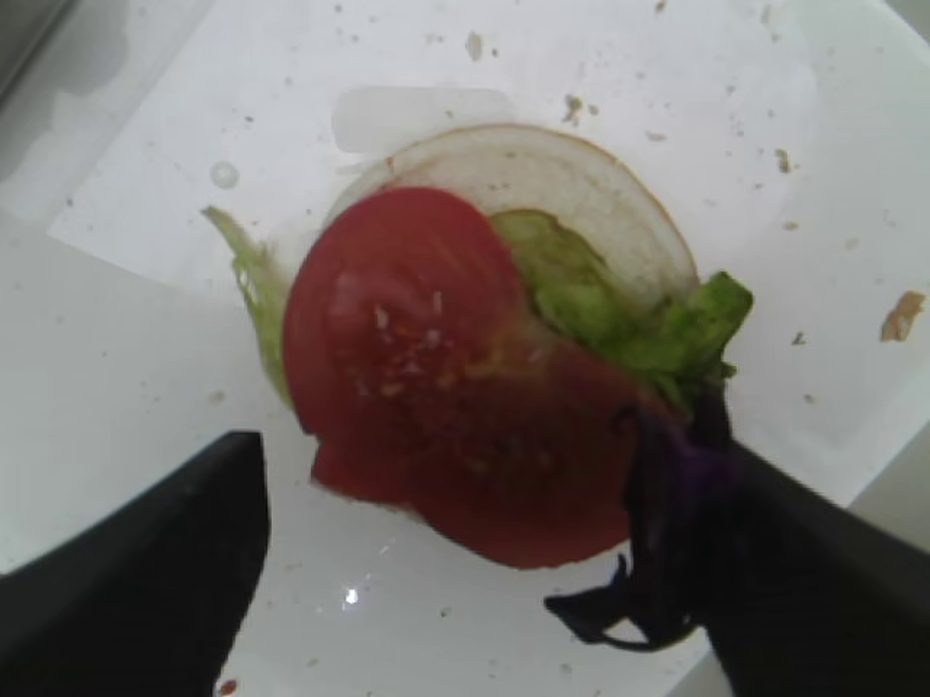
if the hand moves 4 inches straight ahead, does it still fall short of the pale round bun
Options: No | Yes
No
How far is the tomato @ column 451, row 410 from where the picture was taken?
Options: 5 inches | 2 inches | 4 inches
5 inches
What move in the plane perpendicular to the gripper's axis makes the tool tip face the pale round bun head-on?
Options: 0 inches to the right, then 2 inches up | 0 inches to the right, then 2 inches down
0 inches to the right, then 2 inches up
